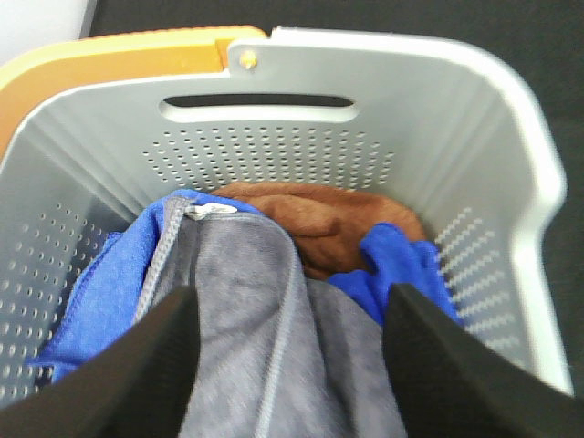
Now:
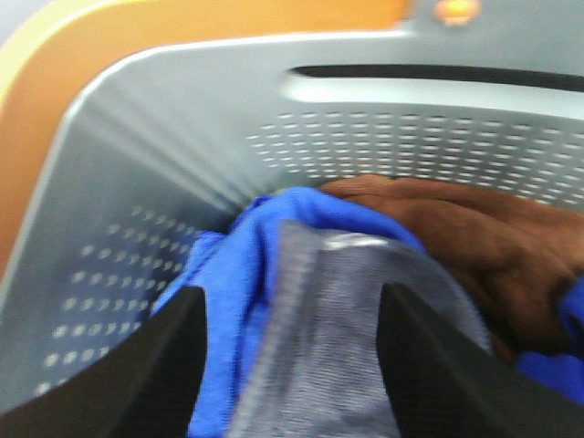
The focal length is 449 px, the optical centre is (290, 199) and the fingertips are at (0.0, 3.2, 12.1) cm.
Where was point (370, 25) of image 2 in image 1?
[207, 70]
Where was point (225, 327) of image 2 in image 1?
[129, 282]
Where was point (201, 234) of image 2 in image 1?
[108, 235]
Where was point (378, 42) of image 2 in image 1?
[213, 80]
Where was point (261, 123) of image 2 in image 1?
[150, 141]
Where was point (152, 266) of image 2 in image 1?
[71, 254]
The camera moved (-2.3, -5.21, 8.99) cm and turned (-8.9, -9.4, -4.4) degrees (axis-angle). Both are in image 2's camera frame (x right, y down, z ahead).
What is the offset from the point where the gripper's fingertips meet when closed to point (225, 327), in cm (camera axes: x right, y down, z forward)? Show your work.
Match in image 1: (129, 282)
Lens distortion: small
Corrected for the turn = (129, 282) rotated by (8.9, 9.4, 4.4) degrees = (207, 200)
Parallax in y = 200 - 327 = -127 px
Pixels from centre = 200 - 199 = 1 px
Depth = (focal length * move down - pixels from centre * move ahead) / parallax = (449 * (-5.21) - 1 * 8.99) / (-127) = (-2339.29 - 8.99) / (-127) = -2348.28 / (-127) = 18.5 cm
Right of the camera = (x - centre x) * depth / focal length = (225 - 290) * 18.5 / 449 = -2.7 cm
Down from the camera = (y - centre y) * depth / focal length = (327 - 199) * 18.5 / 449 = 5.3 cm
Offset = (right, down, depth) - fingertips = (-2.7, 5.3, 18.5) - (0.0, 3.2, 12.1) = (-2.7, 2.1, 6.4) cm
Is that point where the fingertips would close? no
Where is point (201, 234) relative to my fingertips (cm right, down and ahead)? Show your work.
Match in image 1: (108, 235)
Lens distortion: small
Corrected for the turn = (108, 235) rotated by (8.9, 9.4, 4.4) degrees = (189, 154)
Parallax in y = 154 - 234 = -80 px
Pixels from centre = 154 - 199 = -45 px
Depth = (focal length * move down - pixels from centre * move ahead) / parallax = (449 * (-5.21) - (-45) * 8.99) / (-80) = (-2339.29 - (-404.55)) / (-80) = -1934.74 / (-80) = 24.2 cm
Right of the camera = (x - centre x) * depth / focal length = (201 - 290) * 24.2 / 449 = -4.8 cm
Down from the camera = (y - centre y) * depth / focal length = (234 - 199) * 24.2 / 449 = 1.9 cm
Offset = (right, down, depth) - fingertips = (-4.8, 1.9, 24.2) - (0.0, 3.2, 12.1) = (-4.8, -1.3, 12.1) cm
Is that point where the fingertips would close? no
